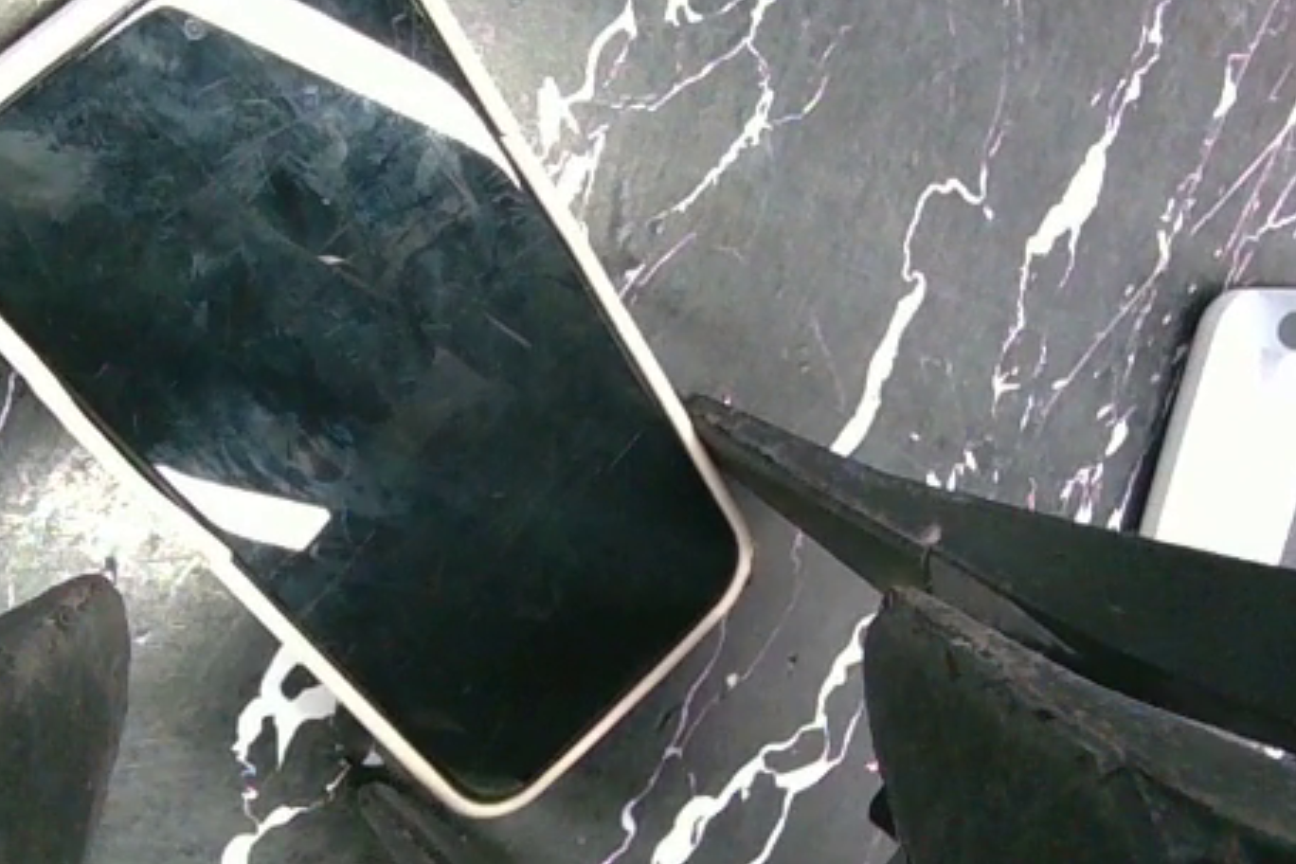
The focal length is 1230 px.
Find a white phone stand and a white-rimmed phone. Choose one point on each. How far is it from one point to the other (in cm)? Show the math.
White phone stand: at (1291, 356), depth ≈ 31.5 cm
White-rimmed phone: at (237, 220), depth ≈ 17.1 cm
Gap in the image plane ≈ 24.0 cm
Depth gap = 31.5 − 17.1 = 14.4 cm
Total distance = √(gap in the image plane² + depth gap²) = √(24.0² + 14.4²) = 28.0 cm
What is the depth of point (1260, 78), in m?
0.286
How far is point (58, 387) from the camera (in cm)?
16.8
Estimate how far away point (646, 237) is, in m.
0.213
